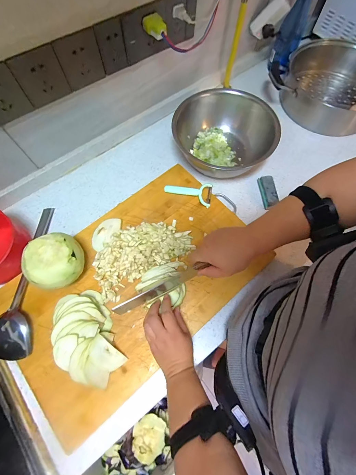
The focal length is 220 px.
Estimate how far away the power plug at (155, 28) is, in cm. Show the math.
Edges: (146, 15), (161, 39)
Physical span ≈ 6.1 cm
Span in pixels = √((161 - 146)² + (39 - 15)²) = 28 px
Distance from the camera = focal length × physical span / span in pixels = 220 × 6.1 / 28 = 47.9 cm
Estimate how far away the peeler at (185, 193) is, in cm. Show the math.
Edges: (164, 187), (210, 204)
Physical span ≈ 12.6 cm
Span in pixels = √((210 - 164)² + (204 - 187)²) = 49 px
Distance from the camera = focal length × physical span / span in pixels = 220 × 12.6 / 49 = 56.6 cm
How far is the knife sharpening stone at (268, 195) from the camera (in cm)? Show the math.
Edges: (263, 176), (271, 207)
Physical span ≈ 8.4 cm
Span in pixels = √((271 - 263)² + (207 - 176)²) = 32 px
Distance from the camera = focal length × physical span / span in pixels = 220 × 8.4 / 32 = 57.8 cm
